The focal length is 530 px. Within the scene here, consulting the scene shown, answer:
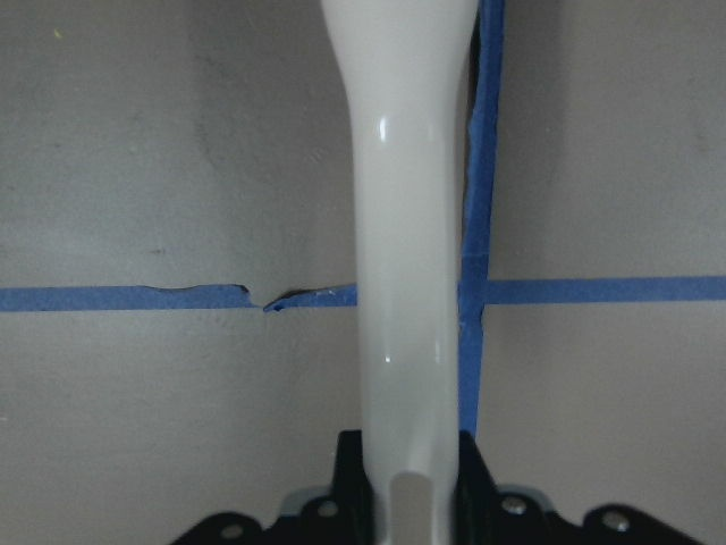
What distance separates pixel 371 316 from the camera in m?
0.12

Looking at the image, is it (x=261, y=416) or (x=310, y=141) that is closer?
(x=310, y=141)

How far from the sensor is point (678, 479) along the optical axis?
22.9 centimetres

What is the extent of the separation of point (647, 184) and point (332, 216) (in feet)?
0.35

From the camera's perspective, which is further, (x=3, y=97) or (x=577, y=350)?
(x=577, y=350)

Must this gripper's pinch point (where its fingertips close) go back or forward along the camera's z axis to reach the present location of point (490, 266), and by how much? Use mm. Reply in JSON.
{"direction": "forward", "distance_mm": 30}

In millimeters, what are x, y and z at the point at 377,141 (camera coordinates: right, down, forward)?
(3, -29, 116)

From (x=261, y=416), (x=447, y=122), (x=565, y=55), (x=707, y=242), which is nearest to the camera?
(x=447, y=122)

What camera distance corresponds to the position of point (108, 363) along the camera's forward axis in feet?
0.69

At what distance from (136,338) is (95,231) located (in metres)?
0.04

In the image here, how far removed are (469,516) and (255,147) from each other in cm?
12.7

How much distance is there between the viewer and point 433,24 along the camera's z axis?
4.32 inches

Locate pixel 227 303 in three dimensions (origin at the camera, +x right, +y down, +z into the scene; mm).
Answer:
(-52, 11, 199)

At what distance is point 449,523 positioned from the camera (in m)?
0.13

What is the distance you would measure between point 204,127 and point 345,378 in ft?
0.35

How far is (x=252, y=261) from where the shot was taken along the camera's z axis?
192 mm

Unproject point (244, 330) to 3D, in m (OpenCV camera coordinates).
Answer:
(-0.046, 0.022, 0.204)

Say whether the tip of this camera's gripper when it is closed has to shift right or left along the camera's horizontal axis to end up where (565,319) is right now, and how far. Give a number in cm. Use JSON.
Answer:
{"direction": "right", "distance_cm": 6.4}

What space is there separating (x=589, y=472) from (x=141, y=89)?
231 millimetres

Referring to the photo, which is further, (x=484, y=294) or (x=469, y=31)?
(x=484, y=294)

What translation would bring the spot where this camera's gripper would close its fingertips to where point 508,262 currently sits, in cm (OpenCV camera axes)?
(4.0, -6.2, 2.9)

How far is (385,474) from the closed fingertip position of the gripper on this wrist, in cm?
3.8

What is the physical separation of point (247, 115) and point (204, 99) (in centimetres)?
1.4

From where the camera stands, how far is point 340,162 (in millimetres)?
177

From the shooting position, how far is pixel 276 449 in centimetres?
22.6

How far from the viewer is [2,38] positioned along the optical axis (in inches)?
6.42

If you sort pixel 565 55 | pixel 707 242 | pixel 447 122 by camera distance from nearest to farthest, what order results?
1. pixel 447 122
2. pixel 565 55
3. pixel 707 242
